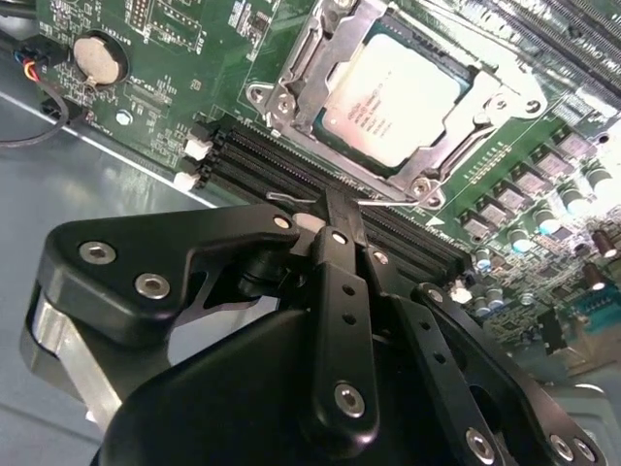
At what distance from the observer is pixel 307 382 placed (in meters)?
0.07

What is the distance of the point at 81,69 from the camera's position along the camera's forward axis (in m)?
0.17

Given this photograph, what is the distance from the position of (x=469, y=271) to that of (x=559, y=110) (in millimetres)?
83

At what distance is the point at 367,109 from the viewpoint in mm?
153

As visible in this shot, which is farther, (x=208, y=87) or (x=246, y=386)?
(x=208, y=87)

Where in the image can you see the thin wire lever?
(386, 203)

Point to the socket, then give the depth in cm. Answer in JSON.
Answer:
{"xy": [291, 58], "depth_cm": 14.8}

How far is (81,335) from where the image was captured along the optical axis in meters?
0.07

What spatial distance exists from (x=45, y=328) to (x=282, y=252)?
2.27 inches

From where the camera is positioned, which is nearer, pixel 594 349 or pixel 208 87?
pixel 208 87

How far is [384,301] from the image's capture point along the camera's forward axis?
0.10m

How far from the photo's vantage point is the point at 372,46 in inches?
5.41

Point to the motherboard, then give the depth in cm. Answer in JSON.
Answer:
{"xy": [193, 58], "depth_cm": 16.1}

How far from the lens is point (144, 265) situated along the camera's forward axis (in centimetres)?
7.3

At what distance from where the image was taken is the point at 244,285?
0.11 m

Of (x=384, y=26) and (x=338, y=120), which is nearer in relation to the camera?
(x=384, y=26)

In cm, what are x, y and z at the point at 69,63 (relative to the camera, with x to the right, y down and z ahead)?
(-10.9, -7.6, 17.3)

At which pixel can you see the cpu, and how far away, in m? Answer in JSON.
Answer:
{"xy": [390, 95], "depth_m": 0.147}

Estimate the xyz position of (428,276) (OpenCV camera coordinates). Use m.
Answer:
(0.066, 0.025, 0.212)

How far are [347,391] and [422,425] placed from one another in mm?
19

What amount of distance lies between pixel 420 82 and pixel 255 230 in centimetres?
8.8
